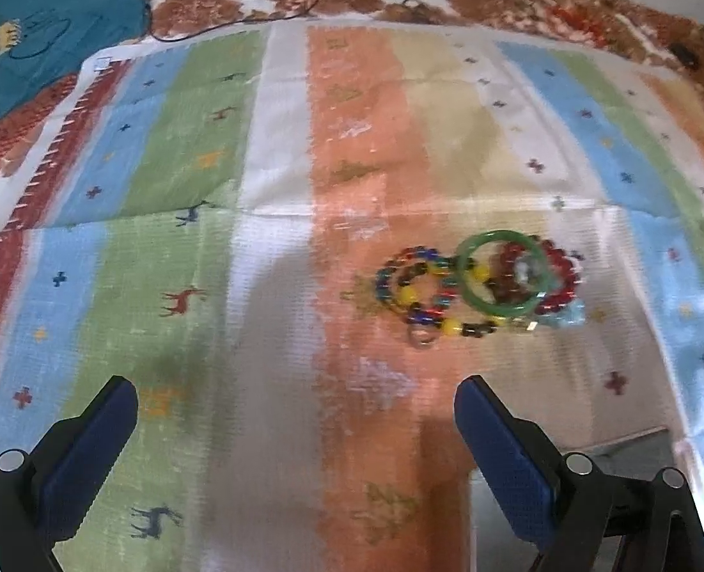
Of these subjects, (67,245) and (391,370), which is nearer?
(391,370)

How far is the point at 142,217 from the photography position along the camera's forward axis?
310mm

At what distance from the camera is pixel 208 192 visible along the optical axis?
1.085ft

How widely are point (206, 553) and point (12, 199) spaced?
17.64 inches

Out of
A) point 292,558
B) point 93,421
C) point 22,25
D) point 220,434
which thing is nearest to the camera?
point 93,421

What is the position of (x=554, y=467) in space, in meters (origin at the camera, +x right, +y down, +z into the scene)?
(0.046, 0.039, 0.072)

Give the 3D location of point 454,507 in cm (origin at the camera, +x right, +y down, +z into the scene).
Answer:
(6.7, 13.4, 20.9)

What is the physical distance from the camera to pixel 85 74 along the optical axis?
1.598 feet

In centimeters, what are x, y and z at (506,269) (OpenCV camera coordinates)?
(12.1, -1.2, 29.1)

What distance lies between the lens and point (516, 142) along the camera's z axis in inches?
15.06

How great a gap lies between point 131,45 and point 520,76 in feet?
2.12

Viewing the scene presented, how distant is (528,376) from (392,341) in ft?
0.34

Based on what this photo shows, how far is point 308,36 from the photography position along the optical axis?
1.640ft

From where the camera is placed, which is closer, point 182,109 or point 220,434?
point 220,434

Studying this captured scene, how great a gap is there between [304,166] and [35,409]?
316 mm

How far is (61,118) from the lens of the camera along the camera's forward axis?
42.3 cm

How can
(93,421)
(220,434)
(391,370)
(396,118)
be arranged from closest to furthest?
(93,421), (220,434), (391,370), (396,118)

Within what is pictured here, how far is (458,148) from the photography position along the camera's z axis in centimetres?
37.4

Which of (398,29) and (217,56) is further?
(398,29)

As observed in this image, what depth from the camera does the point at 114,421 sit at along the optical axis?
88 mm

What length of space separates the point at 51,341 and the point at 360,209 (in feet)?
0.93

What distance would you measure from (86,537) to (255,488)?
0.405ft

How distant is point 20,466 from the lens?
53 mm
